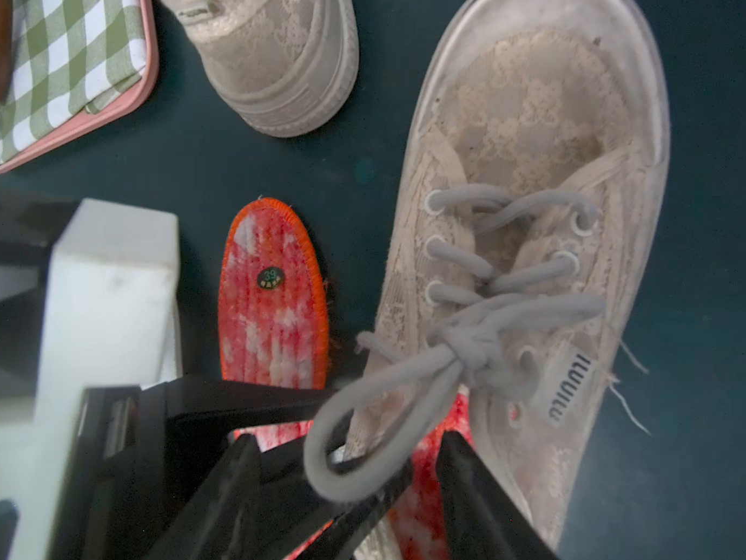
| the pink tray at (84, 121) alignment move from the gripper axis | Left 0.19 m; up 0.05 m. |
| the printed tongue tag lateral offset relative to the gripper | Right 0.08 m. |
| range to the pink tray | 0.27 m. |
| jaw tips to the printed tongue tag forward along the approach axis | 0.03 m. |
